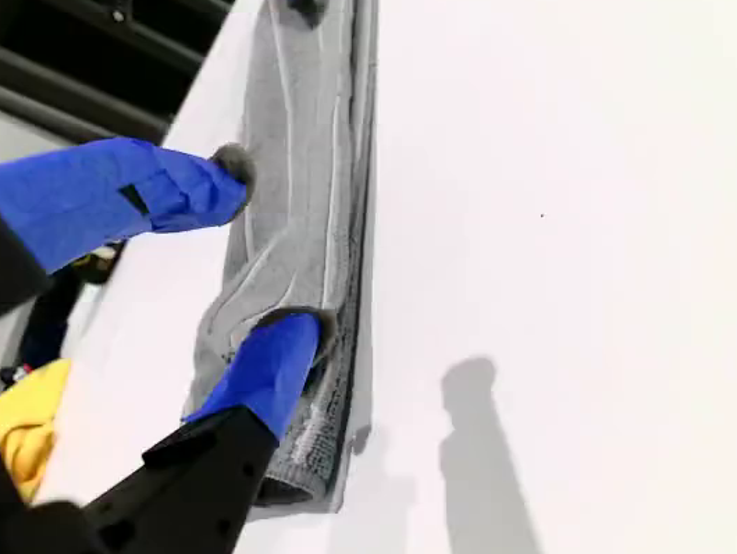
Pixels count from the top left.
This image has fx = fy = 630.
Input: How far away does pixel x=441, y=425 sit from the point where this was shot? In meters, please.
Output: 0.169
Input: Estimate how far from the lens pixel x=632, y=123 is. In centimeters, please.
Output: 15.0
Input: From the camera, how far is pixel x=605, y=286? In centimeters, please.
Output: 14.1
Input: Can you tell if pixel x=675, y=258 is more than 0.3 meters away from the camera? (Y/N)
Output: N
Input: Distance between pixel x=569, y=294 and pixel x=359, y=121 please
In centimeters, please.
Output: 15.3
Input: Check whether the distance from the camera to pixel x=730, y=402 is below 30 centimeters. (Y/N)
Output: Y
